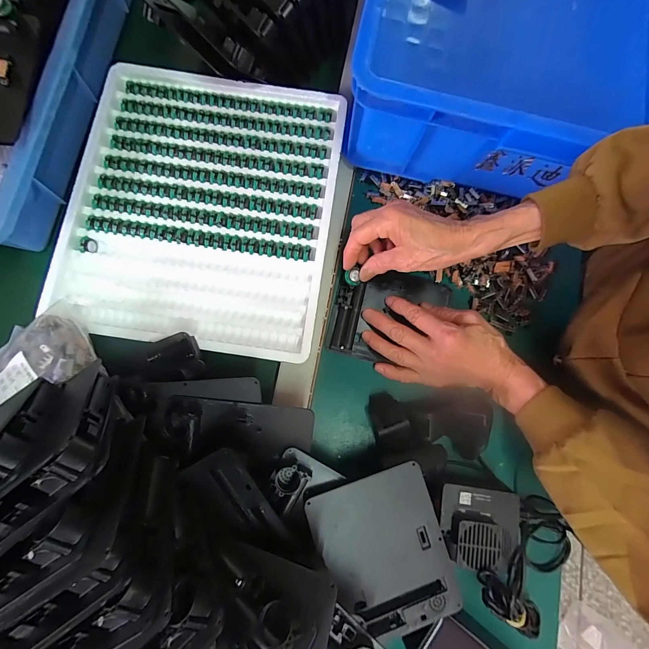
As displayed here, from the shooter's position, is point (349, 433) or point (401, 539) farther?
point (349, 433)

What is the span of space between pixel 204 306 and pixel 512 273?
358 mm

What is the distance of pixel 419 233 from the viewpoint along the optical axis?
0.966 feet

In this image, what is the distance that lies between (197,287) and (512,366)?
0.346m

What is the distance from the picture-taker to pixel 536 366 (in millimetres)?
398

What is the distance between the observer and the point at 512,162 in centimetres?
35.4

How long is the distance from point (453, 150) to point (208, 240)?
0.923ft

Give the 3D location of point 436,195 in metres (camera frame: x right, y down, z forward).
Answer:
(0.136, -0.157, 0.389)

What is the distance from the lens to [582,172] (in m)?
0.272

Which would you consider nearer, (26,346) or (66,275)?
(26,346)

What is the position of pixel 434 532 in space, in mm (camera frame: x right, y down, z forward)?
(100, 190, 296)

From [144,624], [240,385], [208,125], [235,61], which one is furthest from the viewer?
[208,125]

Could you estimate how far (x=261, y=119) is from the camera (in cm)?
38.2

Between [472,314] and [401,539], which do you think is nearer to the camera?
[401,539]

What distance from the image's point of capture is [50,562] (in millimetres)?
183

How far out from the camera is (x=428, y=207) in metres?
0.383

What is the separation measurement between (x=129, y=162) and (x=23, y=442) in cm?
31.0

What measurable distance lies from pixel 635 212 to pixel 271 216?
1.075 feet

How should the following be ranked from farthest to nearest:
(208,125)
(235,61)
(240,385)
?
(208,125)
(235,61)
(240,385)

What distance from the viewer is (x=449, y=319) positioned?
0.346m

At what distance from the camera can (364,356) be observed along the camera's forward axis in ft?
1.197

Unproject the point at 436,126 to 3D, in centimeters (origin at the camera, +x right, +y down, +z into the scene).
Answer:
(10.6, -18.8, 30.3)

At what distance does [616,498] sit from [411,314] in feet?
0.719
